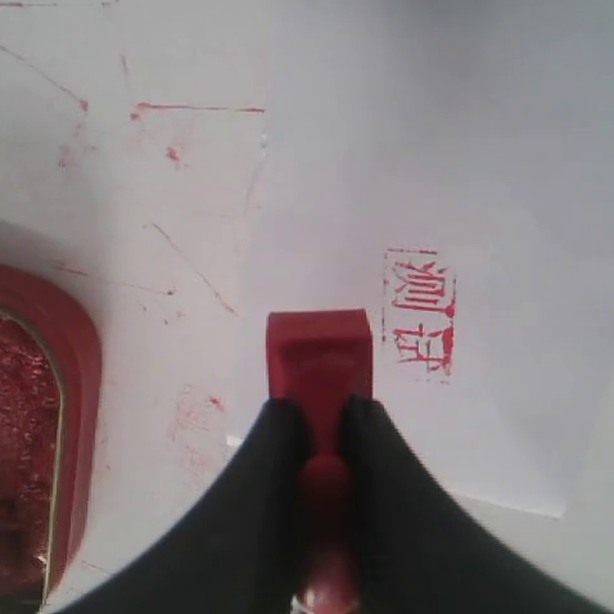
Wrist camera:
<question>To grasp the red stamp, what opening width is needed? Measure in centimetres. Reply in plain English.</question>
<answer>Close to 1.9 cm.</answer>
<question>Find the depth of the red stamp. Measure in centimetres. Reply in plain English.</question>
<answer>Maybe 16.9 cm.</answer>
<question>I'd like to know the distance between the red stamp at (419, 283) and the white paper at (510, 135). Measure in centimetres. Reply in plain English.</question>
<answer>They're about 4.4 cm apart.</answer>
